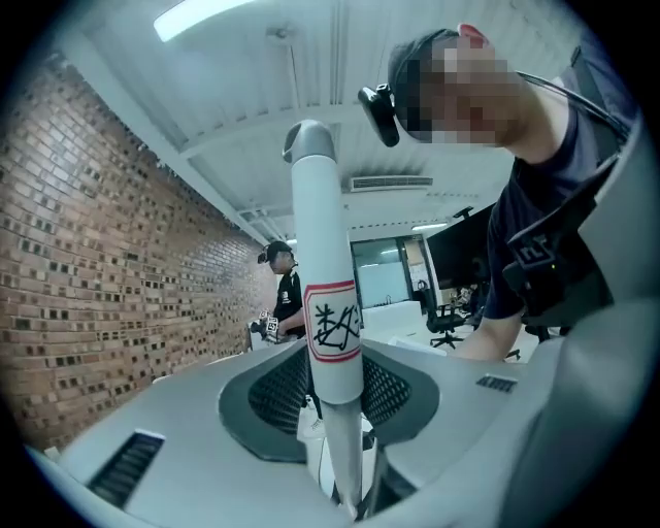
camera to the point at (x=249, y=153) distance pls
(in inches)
Approx. 62.9 in.
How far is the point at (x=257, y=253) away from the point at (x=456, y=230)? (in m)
Approx. 3.438 m.
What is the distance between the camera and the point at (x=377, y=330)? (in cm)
Approx. 371.4 cm.
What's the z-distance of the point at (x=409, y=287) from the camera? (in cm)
Approx. 463.9 cm.
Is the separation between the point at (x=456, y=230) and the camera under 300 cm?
Yes.
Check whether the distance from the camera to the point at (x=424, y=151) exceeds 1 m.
Yes.
